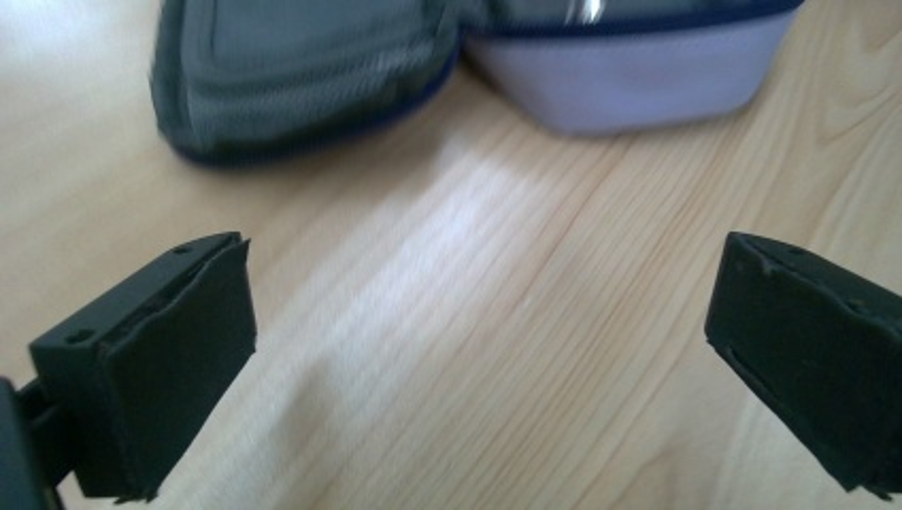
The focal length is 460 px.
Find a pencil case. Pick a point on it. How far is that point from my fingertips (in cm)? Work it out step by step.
Where the fingertips would meet: at (490, 285), depth ≈ 11.4 cm
Pencil case: at (284, 75), depth ≈ 13.9 cm
Ahead = object depth - fingertip depth = 13.9 - 11.4 = 2.5 cm
Right of the fingertips ≈ -6.0 cm
Down from the fingertips ≈ -6.2 cm
Distance = √(ahead² + right² + down²) = √(2.5² + (-6.0)² + (-6.2)²) = 9.0 cm
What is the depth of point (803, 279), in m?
0.069
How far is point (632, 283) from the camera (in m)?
0.142
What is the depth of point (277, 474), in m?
0.111
